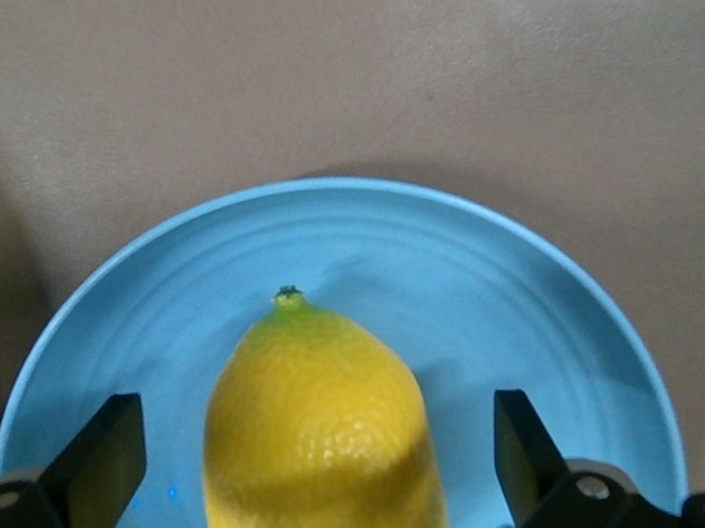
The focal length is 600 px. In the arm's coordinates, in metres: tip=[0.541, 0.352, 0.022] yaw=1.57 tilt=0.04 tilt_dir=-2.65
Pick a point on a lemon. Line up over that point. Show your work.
Lemon: at (317, 441)
Going straight down, the gripper lands at: (321, 399)
Offset right in the picture ≈ 0.002 m
Offset up in the picture ≈ 0.008 m, after correcting for the viewing angle (in raw pixels, the point is below the landing spot)
Picture right, in the arm's axes = (cos(yaw), sin(yaw)) = (cos(1.57), sin(1.57)) = (0.001, 1.000)
Picture up, in the arm's axes = (-sin(yaw), cos(yaw)) = (-1.000, 0.001)
Move = offset right × picture right + offset up × picture up = 0.002 × (0.001, 1.000) + 0.008 × (-1.000, 0.001) = (-0.008, 0.002) m
Target = tip + move = (0.541, 0.352) + (-0.008, 0.002) = (0.533, 0.354) m
Distance to move = √((-0.008)² + 0.002²) = 0.008 m
Already lined up (within 0.02 m)? 0.008 < 0.02, so yes
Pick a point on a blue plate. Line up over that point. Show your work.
Blue plate: at (481, 304)
Going straight down, the gripper lands at: (321, 399)
Offset right in the picture ≈ 0.046 m
Offset up in the picture ≈ 0.023 m
Picture right, in the arm's axes = (cos(yaw), sin(yaw)) = (cos(1.57), sin(1.57)) = (0.001, 1.000)
Picture up, in the arm's axes = (-sin(yaw), cos(yaw)) = (-1.000, 0.001)
Move = offset right × picture right + offset up × picture up = 0.046 × (0.001, 1.000) + 0.023 × (-1.000, 0.001) = (-0.023, 0.046) m
Target = tip + move = (0.541, 0.352) + (-0.023, 0.046) = (0.518, 0.398) m
Distance to move = √((-0.023)² + 0.046²) = 0.051 m
Already lined up (within 0.02 m)? 0.051 ≥ 0.02, so no
